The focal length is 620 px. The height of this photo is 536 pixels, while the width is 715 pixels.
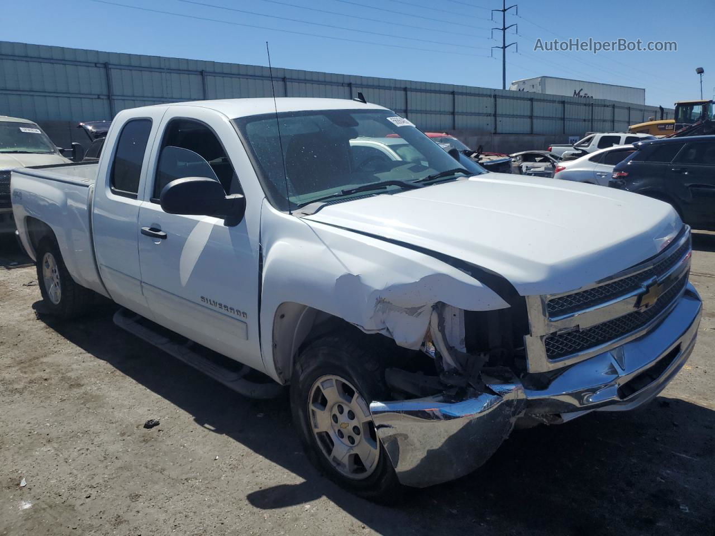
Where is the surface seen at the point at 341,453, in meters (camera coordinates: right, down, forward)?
(-0.08, 0.93, 3.07)

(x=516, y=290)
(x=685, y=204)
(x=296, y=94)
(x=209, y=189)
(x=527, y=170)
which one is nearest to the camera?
(x=516, y=290)

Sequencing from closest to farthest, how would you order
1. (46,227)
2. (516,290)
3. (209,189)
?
(516,290), (209,189), (46,227)

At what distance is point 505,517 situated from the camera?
2.87 meters

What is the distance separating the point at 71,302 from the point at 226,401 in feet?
7.60

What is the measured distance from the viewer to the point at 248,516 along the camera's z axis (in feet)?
9.80

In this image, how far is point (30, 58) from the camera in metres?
20.6

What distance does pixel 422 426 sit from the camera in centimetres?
252

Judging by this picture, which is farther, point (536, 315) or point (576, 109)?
point (576, 109)

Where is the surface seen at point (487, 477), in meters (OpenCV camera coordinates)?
(0.68, 1.09, 3.22)

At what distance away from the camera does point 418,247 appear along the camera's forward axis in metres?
2.63

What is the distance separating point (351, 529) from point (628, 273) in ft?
5.59

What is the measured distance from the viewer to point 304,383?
3.12 m

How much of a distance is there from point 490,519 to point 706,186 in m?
8.03

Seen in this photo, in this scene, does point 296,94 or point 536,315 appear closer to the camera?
point 536,315

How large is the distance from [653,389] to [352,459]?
4.86ft

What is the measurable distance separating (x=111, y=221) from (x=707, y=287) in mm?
6108

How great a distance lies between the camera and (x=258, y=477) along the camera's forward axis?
130 inches

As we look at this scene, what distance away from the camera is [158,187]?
4094mm

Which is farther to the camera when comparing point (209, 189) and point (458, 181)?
point (458, 181)

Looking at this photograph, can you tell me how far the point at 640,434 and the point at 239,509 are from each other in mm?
2308

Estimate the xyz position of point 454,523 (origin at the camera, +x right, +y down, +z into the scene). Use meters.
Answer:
(0.45, 1.18, 2.84)

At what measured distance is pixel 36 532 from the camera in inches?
115
